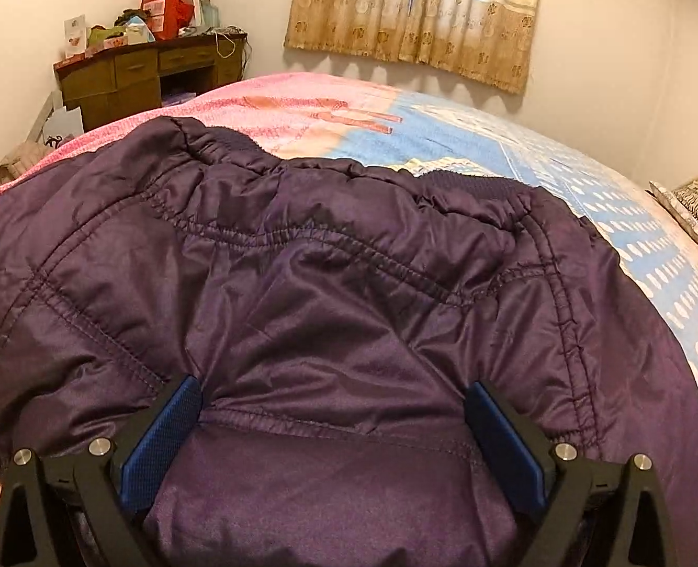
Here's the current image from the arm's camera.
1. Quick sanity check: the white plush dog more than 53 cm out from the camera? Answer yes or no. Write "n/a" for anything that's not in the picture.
n/a
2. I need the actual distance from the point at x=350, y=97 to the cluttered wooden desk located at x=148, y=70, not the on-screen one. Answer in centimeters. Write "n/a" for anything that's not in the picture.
Around 113.1 cm, point to point.
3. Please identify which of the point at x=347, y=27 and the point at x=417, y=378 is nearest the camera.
The point at x=417, y=378 is nearer.
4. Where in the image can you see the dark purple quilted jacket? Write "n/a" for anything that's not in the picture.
x=331, y=295
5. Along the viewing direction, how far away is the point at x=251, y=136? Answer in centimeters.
Somewhere near 35.4 cm.
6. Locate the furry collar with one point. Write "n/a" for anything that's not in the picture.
n/a
